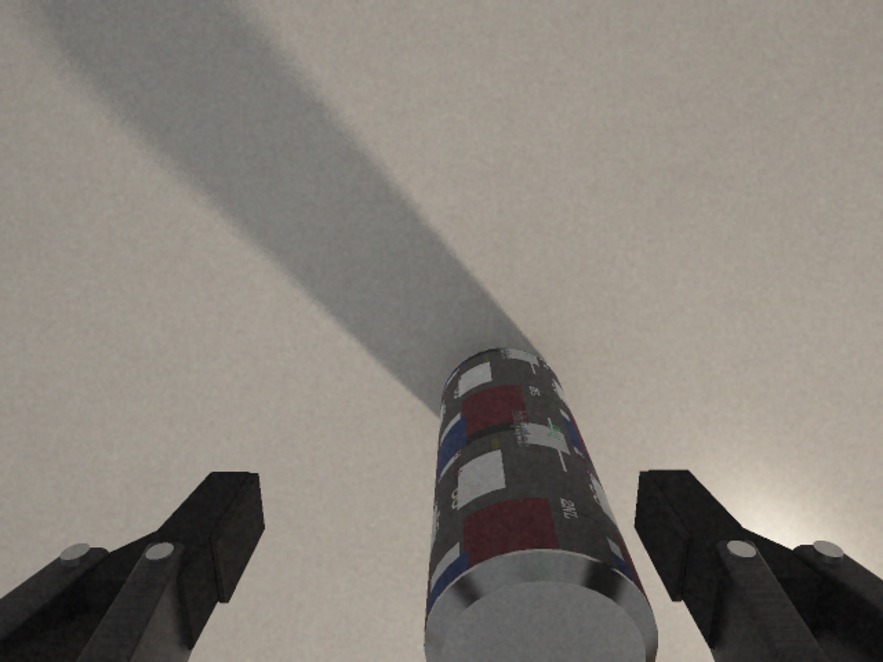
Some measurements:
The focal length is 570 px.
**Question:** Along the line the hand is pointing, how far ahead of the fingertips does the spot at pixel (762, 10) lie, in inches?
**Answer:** around 4 in

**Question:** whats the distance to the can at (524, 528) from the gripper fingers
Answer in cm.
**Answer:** around 2 cm

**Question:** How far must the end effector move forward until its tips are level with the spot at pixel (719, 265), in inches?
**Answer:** around 4 in

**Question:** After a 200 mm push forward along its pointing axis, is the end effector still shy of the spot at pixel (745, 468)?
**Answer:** no

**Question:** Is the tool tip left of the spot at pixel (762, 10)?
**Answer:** yes

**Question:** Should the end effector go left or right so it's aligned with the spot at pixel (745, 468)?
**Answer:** right

